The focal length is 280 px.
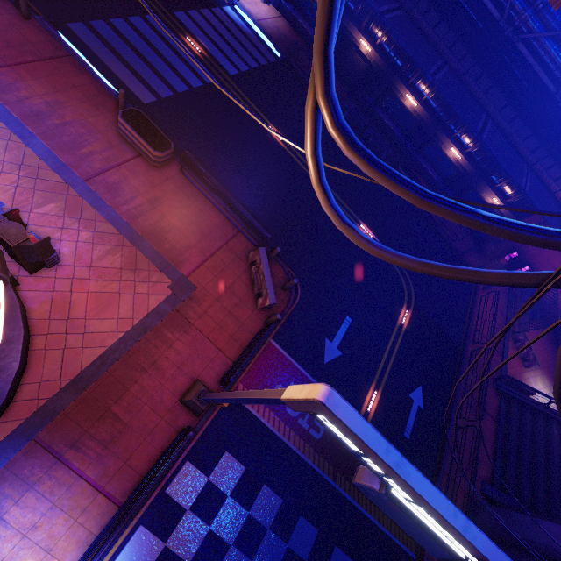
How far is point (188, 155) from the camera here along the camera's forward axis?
37.1ft

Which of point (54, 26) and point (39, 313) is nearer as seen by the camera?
point (39, 313)

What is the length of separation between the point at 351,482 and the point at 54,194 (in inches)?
608

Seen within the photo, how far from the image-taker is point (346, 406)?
3734 mm

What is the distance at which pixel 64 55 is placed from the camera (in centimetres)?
1156

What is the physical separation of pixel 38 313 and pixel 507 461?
22948 millimetres

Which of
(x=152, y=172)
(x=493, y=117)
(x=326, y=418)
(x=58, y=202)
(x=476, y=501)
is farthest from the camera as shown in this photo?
(x=493, y=117)

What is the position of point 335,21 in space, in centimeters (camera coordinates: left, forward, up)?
(-50, 255, 236)

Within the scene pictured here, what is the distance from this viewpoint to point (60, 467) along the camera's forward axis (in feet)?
24.3

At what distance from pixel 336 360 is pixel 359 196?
36.2 ft

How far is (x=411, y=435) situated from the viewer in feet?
44.8

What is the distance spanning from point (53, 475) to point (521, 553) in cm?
1849

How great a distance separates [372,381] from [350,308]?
12.2 feet

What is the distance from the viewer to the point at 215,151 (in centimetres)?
1391

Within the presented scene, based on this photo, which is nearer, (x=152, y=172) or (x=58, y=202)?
(x=58, y=202)

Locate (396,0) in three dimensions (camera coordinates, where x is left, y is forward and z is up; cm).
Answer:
(-725, 1750, 1747)

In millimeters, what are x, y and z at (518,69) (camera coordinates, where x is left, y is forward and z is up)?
(-14914, 17578, 13211)

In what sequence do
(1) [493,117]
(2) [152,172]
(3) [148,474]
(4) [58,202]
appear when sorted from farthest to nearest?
(1) [493,117], (2) [152,172], (4) [58,202], (3) [148,474]

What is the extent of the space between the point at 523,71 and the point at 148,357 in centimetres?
2630

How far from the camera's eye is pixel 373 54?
65.2 ft

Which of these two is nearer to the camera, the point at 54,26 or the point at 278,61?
the point at 54,26

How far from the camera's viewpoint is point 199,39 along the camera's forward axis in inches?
638

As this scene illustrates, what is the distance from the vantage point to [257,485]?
9.67 metres
